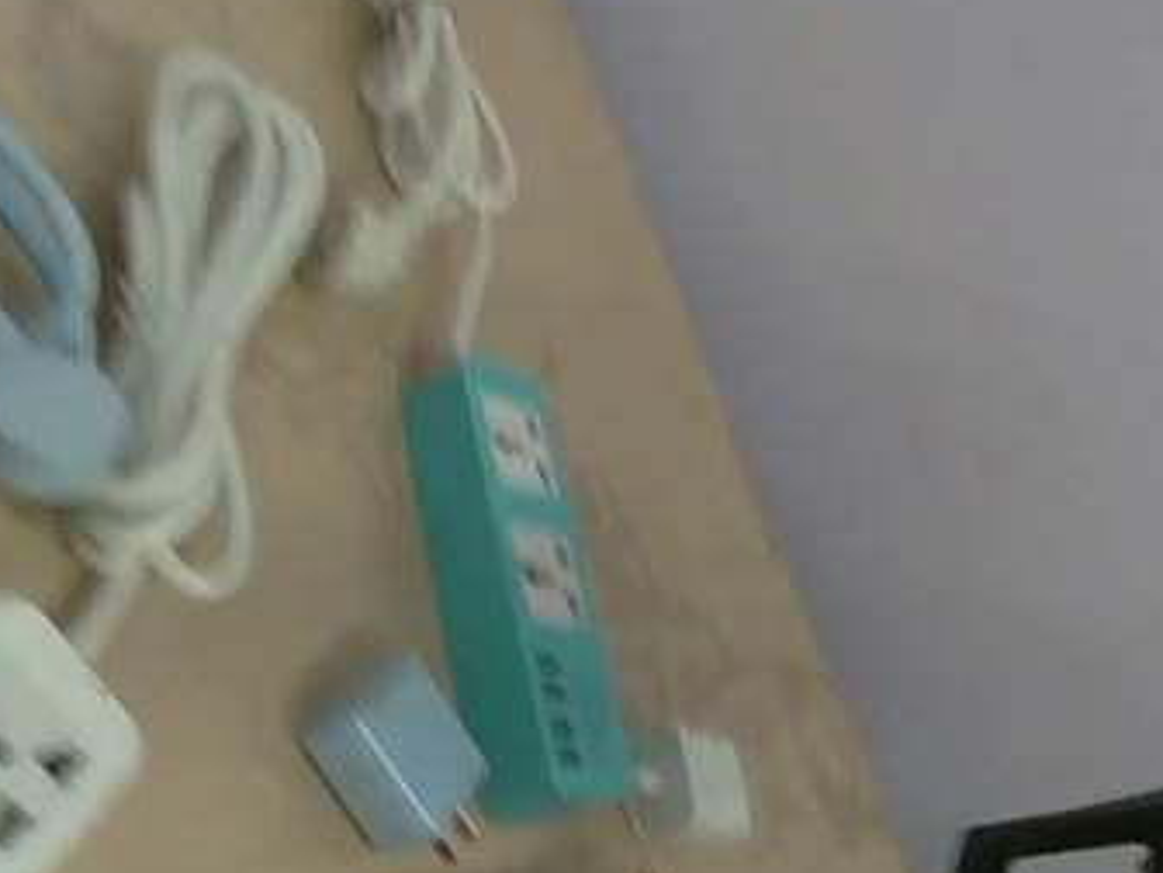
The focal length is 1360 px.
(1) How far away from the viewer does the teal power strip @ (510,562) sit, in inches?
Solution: I'd estimate 17.8 inches.
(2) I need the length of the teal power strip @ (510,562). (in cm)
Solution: Approximately 15.8 centimetres.
